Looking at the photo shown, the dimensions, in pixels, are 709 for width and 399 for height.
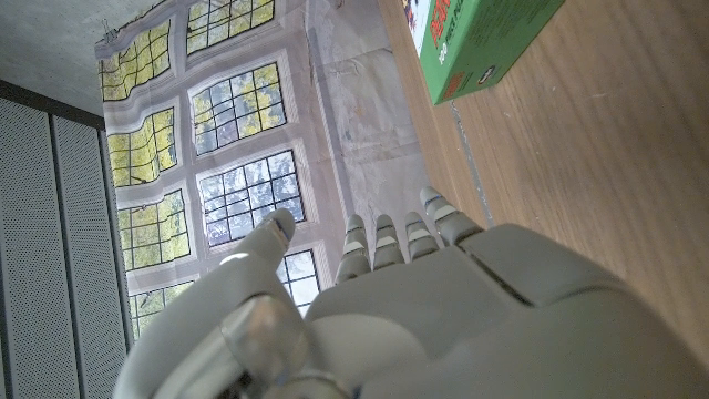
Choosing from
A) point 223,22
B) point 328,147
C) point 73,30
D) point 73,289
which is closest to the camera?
point 328,147

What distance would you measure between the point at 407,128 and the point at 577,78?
0.456 meters

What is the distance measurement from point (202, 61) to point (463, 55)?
2.637ft

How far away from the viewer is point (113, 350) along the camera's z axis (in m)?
1.128

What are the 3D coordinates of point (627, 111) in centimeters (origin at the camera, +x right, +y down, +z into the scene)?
(12.7, -3.9, 11.2)

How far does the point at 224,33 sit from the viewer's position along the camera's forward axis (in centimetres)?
70.1

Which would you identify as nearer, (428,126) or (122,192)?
(428,126)

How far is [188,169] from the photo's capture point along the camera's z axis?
702mm

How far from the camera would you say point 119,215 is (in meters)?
0.738

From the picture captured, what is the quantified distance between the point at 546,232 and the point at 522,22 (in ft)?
0.461

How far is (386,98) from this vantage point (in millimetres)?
590

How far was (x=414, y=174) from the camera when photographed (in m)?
0.565

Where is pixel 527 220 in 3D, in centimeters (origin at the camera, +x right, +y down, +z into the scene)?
(15.7, 1.1, 21.7)

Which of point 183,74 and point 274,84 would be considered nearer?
point 274,84

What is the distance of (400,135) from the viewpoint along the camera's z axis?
1.892 feet

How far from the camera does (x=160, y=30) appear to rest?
2.538ft

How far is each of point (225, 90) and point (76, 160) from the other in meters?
1.179

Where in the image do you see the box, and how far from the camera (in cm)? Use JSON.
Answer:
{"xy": [487, 44], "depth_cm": 14.9}
